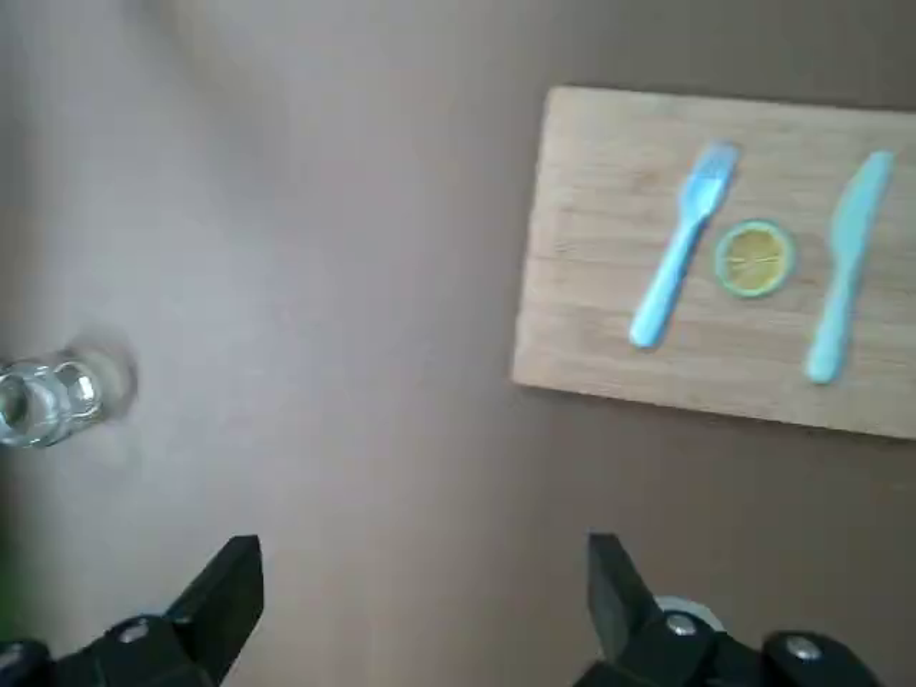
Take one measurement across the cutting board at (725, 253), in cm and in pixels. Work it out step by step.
Real size ≈ 24.3 cm
Edge pixels: (713, 410), (738, 101)
Size in the image = √((738 − 713)² + (410 − 101)²) = 310 px
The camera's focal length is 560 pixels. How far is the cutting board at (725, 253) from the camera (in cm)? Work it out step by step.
Depth = focal length × real size ÷ size in the image = 560 × 24.3 ÷ 310 = 43.9 cm
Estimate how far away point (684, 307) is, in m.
0.447
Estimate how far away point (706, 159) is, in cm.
42.3
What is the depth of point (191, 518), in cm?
58.0
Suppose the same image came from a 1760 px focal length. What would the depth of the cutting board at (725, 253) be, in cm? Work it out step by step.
Depth = focal length × real size ÷ size in the image = 1760 × 24.3 ÷ 310 = 138.0 cm
